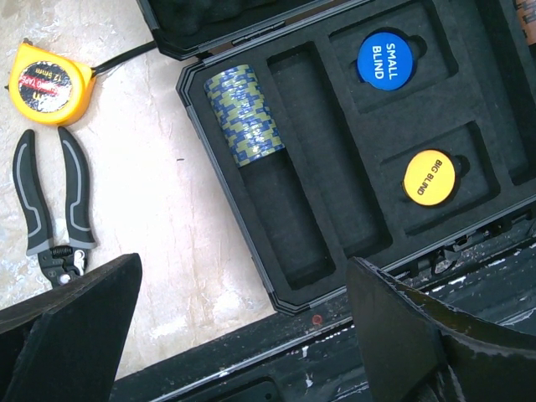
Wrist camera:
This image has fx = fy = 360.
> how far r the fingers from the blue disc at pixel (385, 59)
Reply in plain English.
The distance separating the blue disc at pixel (385, 59) from the fingertips is 237 millimeters.
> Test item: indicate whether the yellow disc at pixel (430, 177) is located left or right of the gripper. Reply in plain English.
To center on the yellow disc at pixel (430, 177), the arm must translate right.
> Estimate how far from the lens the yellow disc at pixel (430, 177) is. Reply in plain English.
In this image, the depth of the yellow disc at pixel (430, 177) is roughly 313 millimeters.
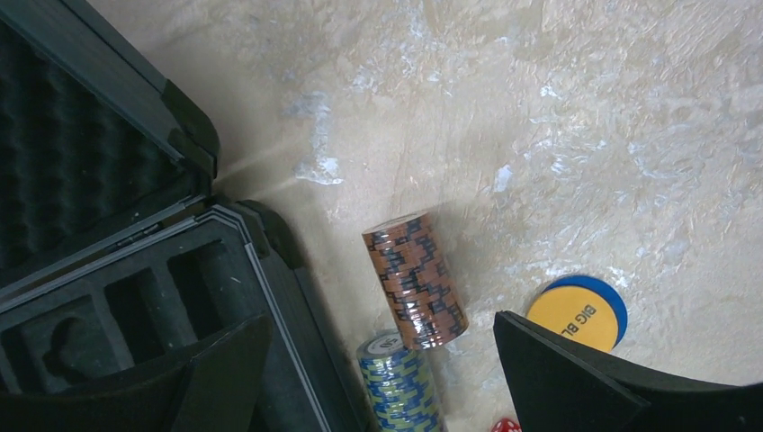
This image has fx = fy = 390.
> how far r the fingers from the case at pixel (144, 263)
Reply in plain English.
The distance separating the case at pixel (144, 263) from the fingertips is 162 millimeters.
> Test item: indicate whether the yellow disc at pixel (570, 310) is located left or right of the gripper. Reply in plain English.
To center on the yellow disc at pixel (570, 310), the arm must translate right.
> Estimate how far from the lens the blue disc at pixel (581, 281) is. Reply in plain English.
In this image, the depth of the blue disc at pixel (581, 281) is roughly 217 millimeters.
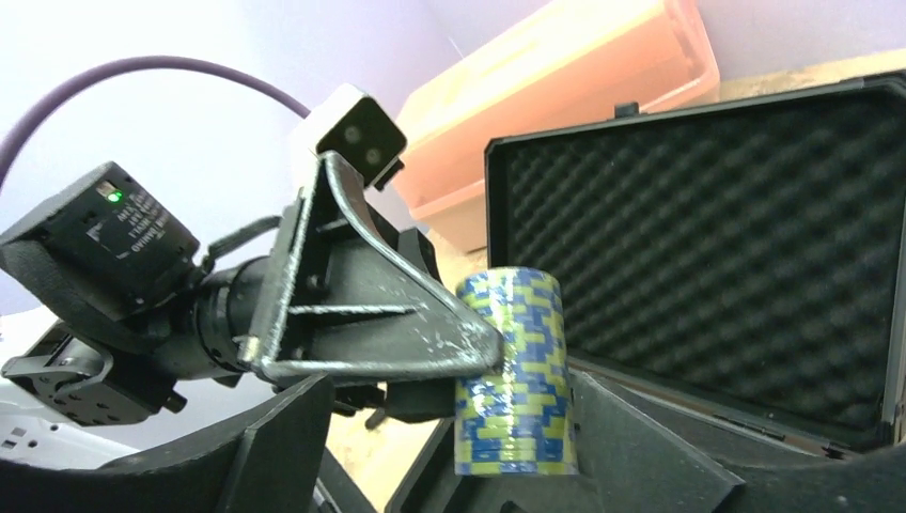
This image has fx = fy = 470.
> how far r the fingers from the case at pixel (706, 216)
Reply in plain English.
The distance separating the case at pixel (706, 216) from the fingertips is 263 millimeters.
